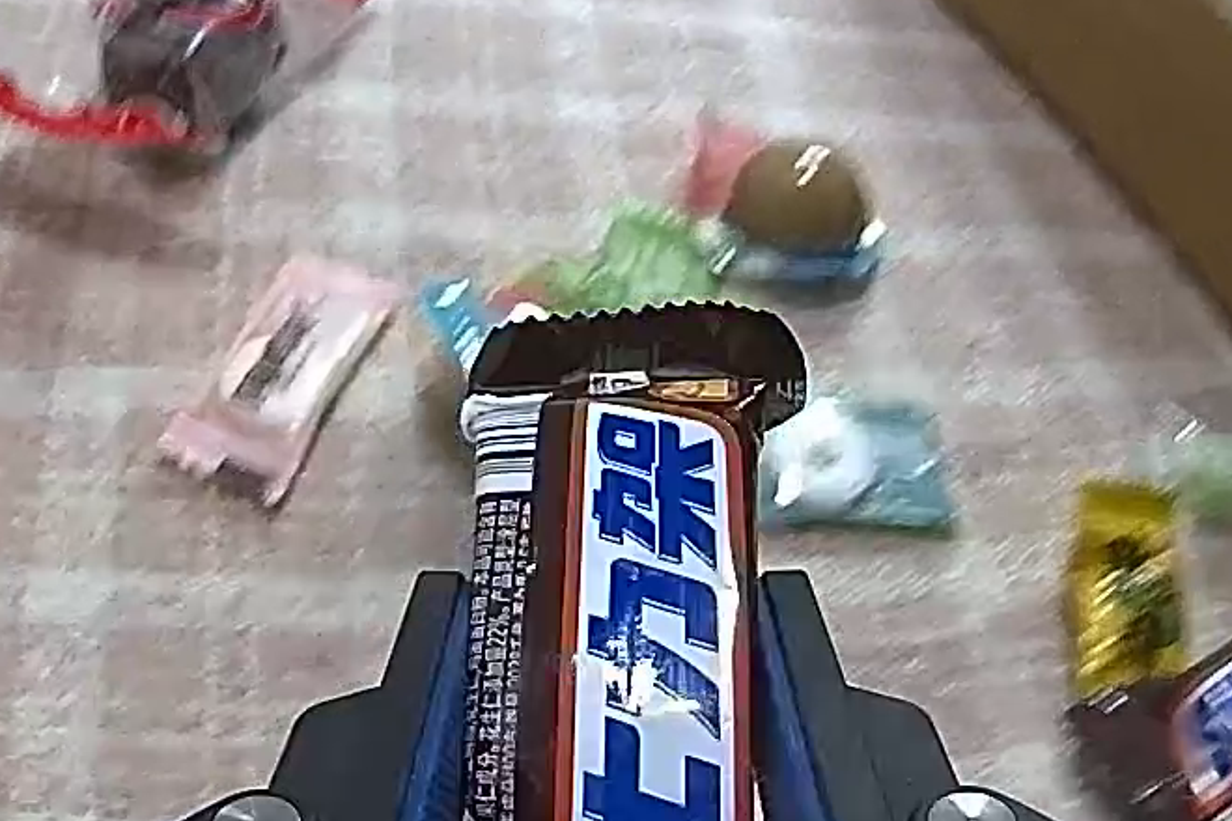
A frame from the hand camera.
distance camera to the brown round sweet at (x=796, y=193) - 22 centimeters
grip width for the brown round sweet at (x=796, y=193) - 3 centimeters
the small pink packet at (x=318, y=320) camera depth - 19 centimeters
